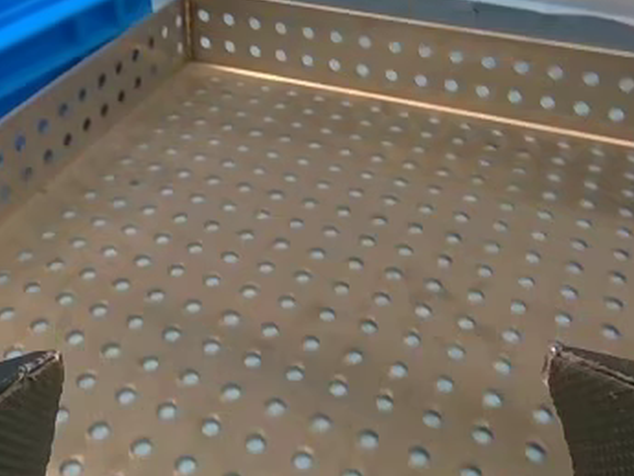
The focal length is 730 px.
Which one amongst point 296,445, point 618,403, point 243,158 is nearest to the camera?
point 618,403

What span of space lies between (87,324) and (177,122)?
15.5 centimetres

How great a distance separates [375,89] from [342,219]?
0.366ft

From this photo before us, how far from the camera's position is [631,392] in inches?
3.46

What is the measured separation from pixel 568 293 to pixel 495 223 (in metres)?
0.048

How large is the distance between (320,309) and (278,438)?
0.067 metres

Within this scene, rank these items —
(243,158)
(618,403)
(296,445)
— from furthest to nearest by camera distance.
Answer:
(243,158) → (296,445) → (618,403)

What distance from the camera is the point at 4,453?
74 millimetres

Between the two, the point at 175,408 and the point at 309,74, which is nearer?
the point at 175,408

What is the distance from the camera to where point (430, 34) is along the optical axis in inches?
15.47

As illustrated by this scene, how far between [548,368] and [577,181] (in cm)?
28.0

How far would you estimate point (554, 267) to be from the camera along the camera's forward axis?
32.0 cm

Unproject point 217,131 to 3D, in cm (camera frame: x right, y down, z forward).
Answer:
(-5.5, -5.8, 39.4)

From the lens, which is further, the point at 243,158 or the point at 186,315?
the point at 243,158

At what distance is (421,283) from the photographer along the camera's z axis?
309 mm

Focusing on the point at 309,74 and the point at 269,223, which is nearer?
the point at 269,223

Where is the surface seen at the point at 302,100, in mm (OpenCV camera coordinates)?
(-10, -78, 420)

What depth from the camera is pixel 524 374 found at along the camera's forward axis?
0.273 meters

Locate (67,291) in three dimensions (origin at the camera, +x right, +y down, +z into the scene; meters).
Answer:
(-0.105, 0.022, 0.293)

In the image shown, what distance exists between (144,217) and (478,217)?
0.505ft

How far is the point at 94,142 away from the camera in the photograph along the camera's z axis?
378 millimetres

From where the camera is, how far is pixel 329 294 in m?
0.301

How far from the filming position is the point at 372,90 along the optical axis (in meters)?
0.422
